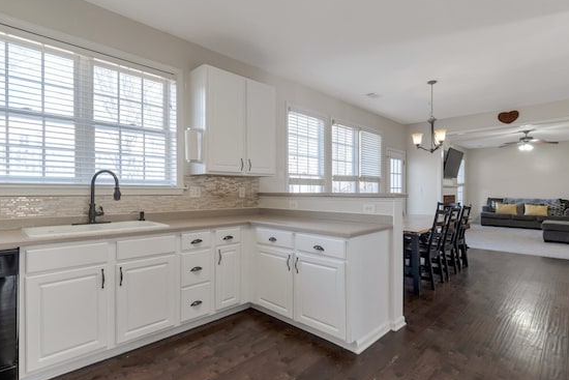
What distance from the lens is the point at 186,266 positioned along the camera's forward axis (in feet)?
8.28

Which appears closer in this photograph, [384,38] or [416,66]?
[384,38]

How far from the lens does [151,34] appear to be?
3.03 metres

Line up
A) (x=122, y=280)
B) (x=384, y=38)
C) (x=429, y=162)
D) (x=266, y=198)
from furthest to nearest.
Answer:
(x=429, y=162), (x=266, y=198), (x=384, y=38), (x=122, y=280)

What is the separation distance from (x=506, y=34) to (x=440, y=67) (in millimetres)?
866

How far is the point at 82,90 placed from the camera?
8.65ft

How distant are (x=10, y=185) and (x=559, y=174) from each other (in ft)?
39.9

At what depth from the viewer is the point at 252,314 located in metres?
2.93

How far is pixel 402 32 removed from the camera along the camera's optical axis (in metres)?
3.00

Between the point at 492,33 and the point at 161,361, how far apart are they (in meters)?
4.04

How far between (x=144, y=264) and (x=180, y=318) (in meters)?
0.55

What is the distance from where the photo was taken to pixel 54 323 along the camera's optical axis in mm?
1940

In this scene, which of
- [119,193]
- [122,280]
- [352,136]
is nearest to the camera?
[122,280]

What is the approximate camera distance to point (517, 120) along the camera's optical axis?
5407mm

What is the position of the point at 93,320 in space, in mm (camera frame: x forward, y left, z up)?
(2083, 1247, -858)

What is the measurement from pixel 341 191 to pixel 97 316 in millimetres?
3977

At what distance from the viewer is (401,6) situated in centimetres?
259

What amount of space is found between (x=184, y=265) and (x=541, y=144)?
10.9 metres

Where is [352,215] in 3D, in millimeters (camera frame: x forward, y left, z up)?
(2718, -610, -233)

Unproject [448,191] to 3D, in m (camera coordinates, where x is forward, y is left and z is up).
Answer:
(8.83, -4.85, -0.03)

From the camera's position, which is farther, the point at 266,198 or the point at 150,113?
the point at 266,198

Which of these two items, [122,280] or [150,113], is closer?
[122,280]

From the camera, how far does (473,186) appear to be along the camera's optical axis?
412 inches
